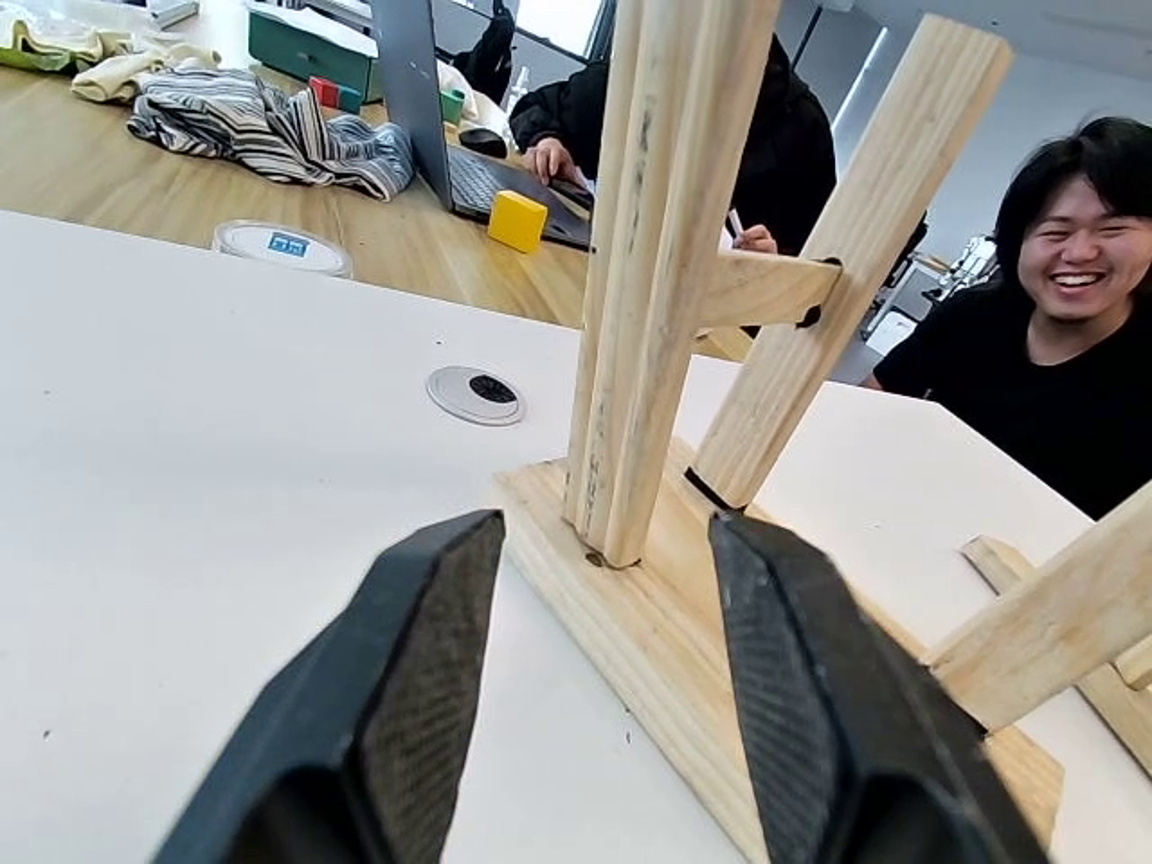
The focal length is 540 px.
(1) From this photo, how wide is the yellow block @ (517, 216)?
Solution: Best guess: 2.4 inches.
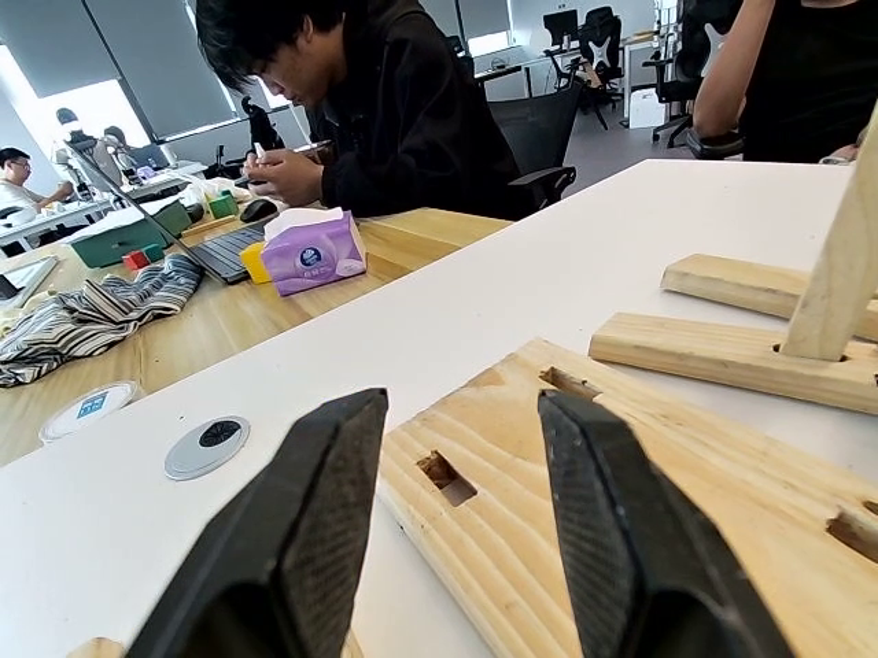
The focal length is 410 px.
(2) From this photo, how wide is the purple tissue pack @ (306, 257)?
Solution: Best guess: 3.0 inches.
